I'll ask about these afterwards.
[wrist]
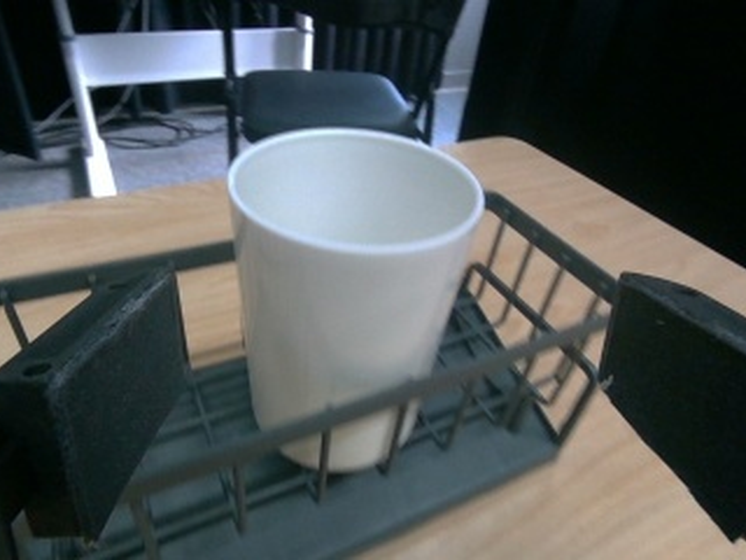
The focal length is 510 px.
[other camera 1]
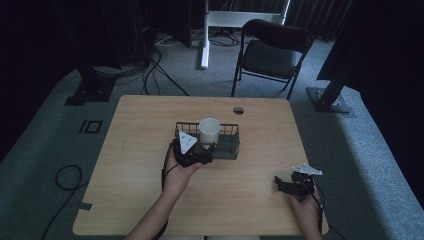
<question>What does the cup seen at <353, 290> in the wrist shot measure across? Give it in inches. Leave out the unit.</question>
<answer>2.5</answer>
